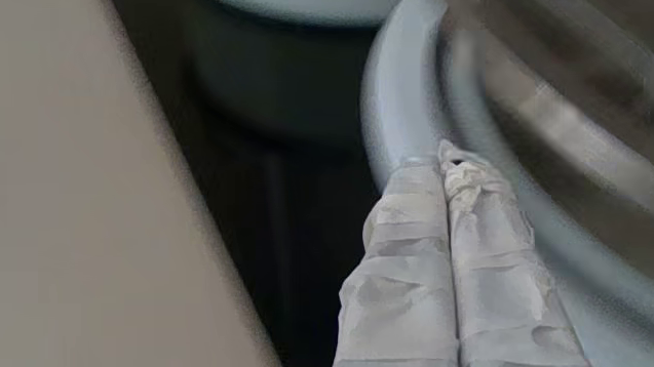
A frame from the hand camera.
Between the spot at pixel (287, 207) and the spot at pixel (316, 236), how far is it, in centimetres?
approx. 2.7 centimetres

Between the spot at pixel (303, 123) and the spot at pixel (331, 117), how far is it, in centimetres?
approx. 1.8 centimetres

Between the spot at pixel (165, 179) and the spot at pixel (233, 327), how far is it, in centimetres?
approx. 11.4 centimetres

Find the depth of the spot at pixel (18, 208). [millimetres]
approx. 368 millimetres

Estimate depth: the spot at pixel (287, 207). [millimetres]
approx. 356 millimetres

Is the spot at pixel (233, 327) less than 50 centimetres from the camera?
yep

